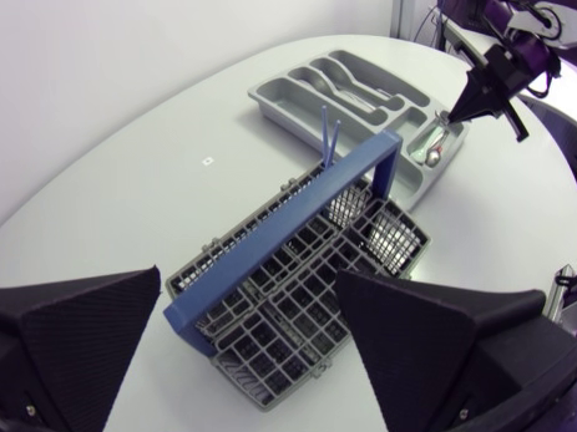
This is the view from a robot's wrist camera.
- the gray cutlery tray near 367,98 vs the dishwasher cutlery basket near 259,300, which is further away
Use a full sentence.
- From the camera's viewpoint, the farther of the gray cutlery tray near 367,98 and the dishwasher cutlery basket near 259,300 is the gray cutlery tray.
